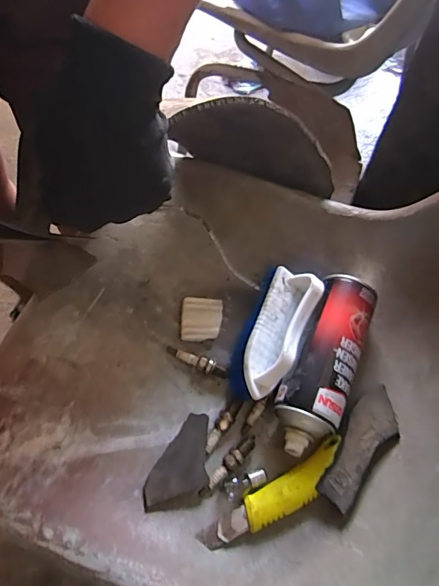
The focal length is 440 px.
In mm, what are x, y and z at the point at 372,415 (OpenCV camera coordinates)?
(155, 124, 442)

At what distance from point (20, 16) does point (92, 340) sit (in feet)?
0.966

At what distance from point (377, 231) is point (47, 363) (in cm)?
39.4

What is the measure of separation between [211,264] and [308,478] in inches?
10.10

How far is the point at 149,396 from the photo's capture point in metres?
0.453

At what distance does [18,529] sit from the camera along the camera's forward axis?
1.162ft

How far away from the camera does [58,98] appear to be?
0.929ft

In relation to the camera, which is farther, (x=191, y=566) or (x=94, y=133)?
(x=191, y=566)

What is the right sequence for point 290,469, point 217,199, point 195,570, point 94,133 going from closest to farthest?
point 94,133
point 195,570
point 290,469
point 217,199

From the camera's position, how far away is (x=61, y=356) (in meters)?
0.448

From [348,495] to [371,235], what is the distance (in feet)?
0.943

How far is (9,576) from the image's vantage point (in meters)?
0.715

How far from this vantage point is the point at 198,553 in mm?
377

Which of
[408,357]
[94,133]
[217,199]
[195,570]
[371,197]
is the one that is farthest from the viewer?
[371,197]

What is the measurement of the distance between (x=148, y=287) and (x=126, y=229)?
0.078 meters

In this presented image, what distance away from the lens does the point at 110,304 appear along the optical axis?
0.482m

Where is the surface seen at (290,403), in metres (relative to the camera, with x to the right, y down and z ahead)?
(0.067, 0.105, 0.415)

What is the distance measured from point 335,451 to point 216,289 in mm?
217

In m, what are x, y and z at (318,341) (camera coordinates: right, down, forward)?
(0.099, 0.049, 0.441)

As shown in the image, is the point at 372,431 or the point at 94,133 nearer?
the point at 94,133

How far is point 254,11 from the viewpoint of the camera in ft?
2.277

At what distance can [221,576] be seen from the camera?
1.196ft
